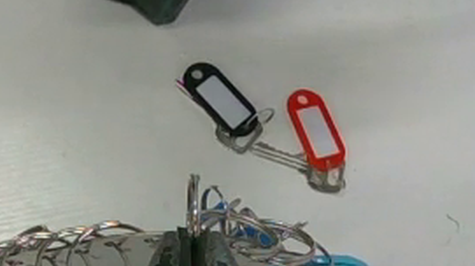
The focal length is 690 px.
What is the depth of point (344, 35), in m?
0.399
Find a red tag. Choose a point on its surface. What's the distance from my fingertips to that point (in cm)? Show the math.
Where the fingertips would meet: at (196, 244), depth ≈ 14.9 cm
Red tag: at (323, 147), depth ≈ 36.6 cm
Forward = object depth - fingertip depth = 36.6 - 14.9 = 21.7 cm
Right of the fingertips ≈ 6.5 cm
Down from the fingertips ≈ -2.7 cm
Distance = √(forward² + right² + down²) = √(21.7² + 6.5² + (-2.7)²) = 22.8 cm
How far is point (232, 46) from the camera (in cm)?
38.0
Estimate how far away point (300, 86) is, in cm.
38.1
